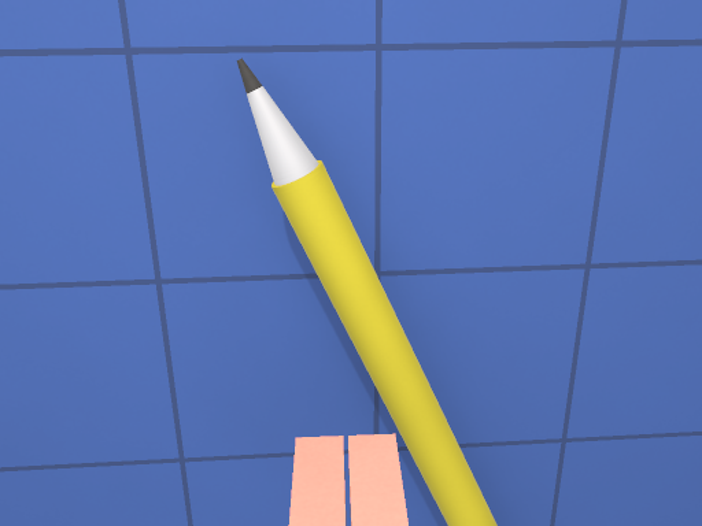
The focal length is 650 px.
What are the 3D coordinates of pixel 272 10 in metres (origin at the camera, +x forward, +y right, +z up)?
(0.112, -0.014, 0.043)

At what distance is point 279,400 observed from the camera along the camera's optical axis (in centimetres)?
14.2

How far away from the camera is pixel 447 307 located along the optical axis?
136mm

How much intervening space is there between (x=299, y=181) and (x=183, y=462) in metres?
0.073

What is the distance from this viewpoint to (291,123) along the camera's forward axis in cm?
12.0

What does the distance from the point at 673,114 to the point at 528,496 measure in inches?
3.64

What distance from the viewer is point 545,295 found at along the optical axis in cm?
13.7

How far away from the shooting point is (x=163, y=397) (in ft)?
0.458

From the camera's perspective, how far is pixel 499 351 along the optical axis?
0.462 ft

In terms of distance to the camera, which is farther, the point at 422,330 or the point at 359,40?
the point at 422,330

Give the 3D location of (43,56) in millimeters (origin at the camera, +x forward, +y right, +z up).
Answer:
(113, -53, 36)

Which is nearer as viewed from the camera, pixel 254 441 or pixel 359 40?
pixel 359 40

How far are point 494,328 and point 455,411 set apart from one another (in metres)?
0.022

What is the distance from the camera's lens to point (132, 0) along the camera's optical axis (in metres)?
0.110

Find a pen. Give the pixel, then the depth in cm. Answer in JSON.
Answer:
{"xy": [365, 310], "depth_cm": 12.4}

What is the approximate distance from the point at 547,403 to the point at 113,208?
10.1cm

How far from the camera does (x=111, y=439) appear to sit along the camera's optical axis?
14.3 cm
